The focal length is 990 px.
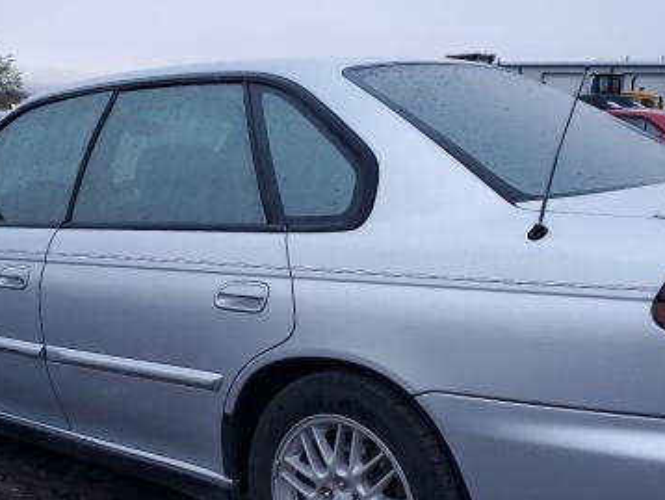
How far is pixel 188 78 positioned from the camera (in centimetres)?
343

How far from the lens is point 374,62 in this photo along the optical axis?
326cm

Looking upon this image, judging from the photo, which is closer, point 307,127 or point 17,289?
point 307,127

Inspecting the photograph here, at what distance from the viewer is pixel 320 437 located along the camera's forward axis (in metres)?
2.81

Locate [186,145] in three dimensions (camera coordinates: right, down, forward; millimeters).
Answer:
(-484, -343, 3346)

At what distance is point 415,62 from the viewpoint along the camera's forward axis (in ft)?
11.2

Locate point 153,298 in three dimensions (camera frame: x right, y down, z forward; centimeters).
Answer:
(-56, 15, 314)

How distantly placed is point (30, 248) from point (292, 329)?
1325 mm

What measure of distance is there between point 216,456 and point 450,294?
3.45 feet

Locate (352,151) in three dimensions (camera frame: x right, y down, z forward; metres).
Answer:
(0.06, -0.28, 2.86)

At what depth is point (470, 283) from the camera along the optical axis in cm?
246

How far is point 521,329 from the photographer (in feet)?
7.74

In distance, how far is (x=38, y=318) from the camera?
11.7ft

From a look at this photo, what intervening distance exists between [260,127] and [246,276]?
1.67ft

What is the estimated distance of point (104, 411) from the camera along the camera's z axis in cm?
342

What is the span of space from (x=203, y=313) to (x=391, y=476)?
2.49ft

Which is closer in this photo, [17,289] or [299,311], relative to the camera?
[299,311]

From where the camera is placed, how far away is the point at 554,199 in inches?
104

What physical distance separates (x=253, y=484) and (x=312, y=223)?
0.82 m

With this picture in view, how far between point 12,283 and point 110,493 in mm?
974

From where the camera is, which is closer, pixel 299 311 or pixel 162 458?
pixel 299 311
